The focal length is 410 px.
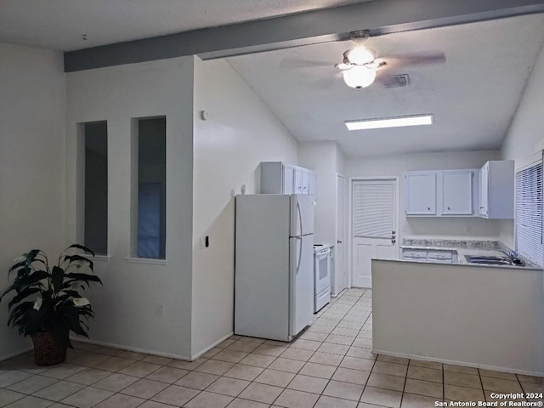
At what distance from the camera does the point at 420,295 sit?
382cm

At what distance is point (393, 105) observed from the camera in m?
4.94

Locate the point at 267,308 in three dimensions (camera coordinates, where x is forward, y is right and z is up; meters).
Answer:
(4.40, -0.05, -1.12)

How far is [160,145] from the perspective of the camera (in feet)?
17.1

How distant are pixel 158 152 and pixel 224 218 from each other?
1.49 metres

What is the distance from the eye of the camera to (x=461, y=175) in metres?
6.15

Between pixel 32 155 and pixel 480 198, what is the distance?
5.57 m

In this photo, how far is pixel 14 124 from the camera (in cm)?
383

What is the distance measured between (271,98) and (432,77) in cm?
186

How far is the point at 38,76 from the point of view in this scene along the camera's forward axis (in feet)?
13.3

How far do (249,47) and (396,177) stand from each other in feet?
13.3

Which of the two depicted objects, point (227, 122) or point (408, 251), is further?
point (408, 251)

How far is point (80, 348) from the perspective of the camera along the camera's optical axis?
13.3 feet

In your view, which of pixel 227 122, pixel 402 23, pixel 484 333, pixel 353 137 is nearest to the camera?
pixel 402 23

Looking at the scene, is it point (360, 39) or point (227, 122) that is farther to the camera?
point (227, 122)

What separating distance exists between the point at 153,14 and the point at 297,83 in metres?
1.89

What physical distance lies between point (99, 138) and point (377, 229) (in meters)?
4.54

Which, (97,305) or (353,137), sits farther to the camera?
(353,137)

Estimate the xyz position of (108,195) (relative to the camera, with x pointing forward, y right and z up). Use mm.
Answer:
(4141, -1646, 81)

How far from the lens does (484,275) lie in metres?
3.61

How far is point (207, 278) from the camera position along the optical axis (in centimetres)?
403

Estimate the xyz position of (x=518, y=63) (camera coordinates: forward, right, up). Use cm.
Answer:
(381, 229, 130)

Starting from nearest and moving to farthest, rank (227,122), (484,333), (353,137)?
(484,333) → (227,122) → (353,137)
